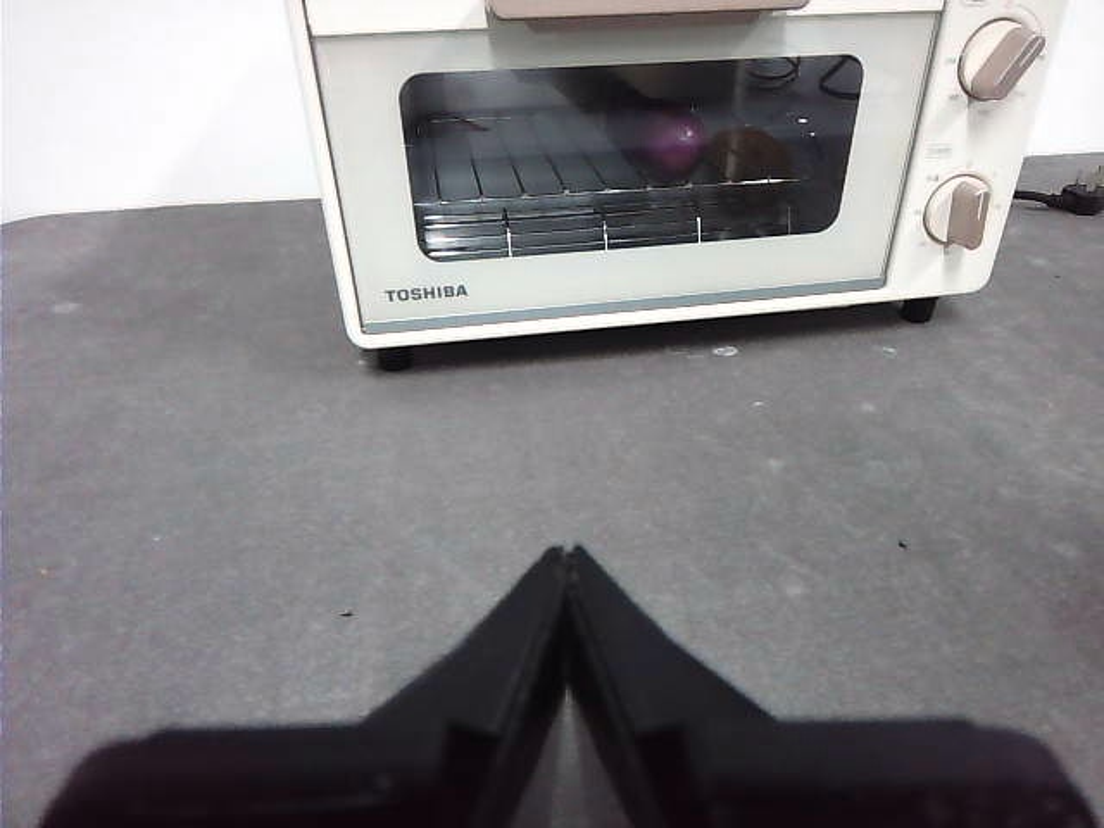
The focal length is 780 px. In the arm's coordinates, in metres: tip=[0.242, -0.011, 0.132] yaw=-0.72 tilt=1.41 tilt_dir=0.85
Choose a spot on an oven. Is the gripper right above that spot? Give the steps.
Oven: pixel (777, 181)
Going straight down, the gripper lands: below the image
Error right in the image ≈ 0.110 m
Error up in the image ≈ 0.320 m
Image right, in the arm's axes = (cos(yaw), sin(yaw)) = (cos(-0.72), sin(-0.72)) = (0.752, -0.659)
Image up, in the arm's axes = (-sin(yaw), cos(yaw)) = (0.659, 0.752)
Move = error right × image right + error up × image up = 0.110 × (0.752, -0.659) + 0.320 × (0.659, 0.752) = (0.294, 0.168) m
Goal = tip + move = (0.242, -0.011) + (0.294, 0.168) = (0.536, 0.157) m
Distance to move = √(0.294² + 0.168²) = 0.339 m
Lined up (within 0.02 m)? 0.339 ≥ 0.02, so no
